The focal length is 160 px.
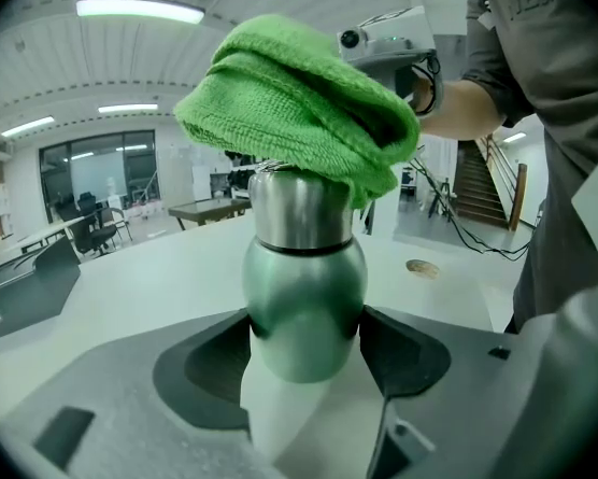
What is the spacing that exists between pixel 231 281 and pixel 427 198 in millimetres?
3652

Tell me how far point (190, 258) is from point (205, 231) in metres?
0.134

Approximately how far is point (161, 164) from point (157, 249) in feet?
17.319

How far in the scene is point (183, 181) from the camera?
400.2 centimetres

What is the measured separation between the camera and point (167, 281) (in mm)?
200

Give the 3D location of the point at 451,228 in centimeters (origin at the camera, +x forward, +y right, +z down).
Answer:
(195.1, 235.3, -13.4)

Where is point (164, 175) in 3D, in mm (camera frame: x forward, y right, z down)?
(3646, -3830, -1735)

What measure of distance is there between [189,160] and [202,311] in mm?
5506

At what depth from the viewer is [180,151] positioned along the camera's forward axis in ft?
12.335

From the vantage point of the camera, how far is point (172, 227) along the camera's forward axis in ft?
9.568

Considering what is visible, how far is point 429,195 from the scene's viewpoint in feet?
8.483

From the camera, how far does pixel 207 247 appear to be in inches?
12.11

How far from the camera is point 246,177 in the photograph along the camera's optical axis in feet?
6.856

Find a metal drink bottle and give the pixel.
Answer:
(304, 287)

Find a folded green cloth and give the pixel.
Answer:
[296, 110]

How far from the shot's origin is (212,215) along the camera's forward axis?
46.85 inches

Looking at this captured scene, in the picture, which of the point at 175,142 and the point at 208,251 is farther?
the point at 175,142
